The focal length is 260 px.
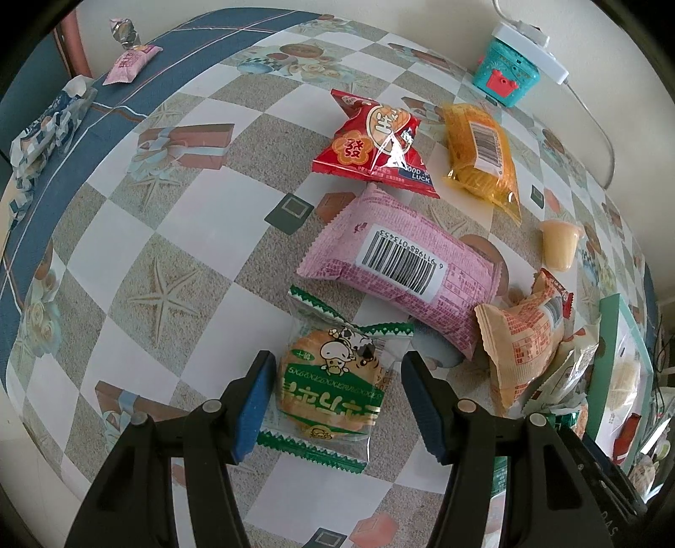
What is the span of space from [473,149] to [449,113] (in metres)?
0.064

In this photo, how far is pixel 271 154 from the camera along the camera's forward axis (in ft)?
0.508

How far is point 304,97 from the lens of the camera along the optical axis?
0.175 metres

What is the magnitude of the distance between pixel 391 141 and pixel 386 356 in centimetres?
11.4

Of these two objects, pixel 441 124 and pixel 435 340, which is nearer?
pixel 435 340

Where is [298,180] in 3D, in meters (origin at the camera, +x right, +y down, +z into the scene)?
(-0.024, -0.069, 0.152)

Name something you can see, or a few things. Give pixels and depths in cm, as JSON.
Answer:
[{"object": "cracker packet", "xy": [333, 388], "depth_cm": 10.2}, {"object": "tabletop", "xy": [127, 253], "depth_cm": 12.3}]

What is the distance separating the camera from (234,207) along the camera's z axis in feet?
0.464

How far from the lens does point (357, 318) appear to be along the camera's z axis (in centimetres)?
13.8

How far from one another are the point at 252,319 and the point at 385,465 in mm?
109

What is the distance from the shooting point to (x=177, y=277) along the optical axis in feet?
0.414

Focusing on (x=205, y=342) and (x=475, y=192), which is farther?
(x=475, y=192)

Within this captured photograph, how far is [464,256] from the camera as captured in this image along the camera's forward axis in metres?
0.118

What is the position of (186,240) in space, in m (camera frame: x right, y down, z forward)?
(-0.088, -0.029, 0.132)

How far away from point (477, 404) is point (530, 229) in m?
0.190

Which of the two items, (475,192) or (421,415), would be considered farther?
(475,192)

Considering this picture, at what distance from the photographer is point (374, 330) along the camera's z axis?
0.114 meters

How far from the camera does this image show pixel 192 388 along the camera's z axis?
0.114 m
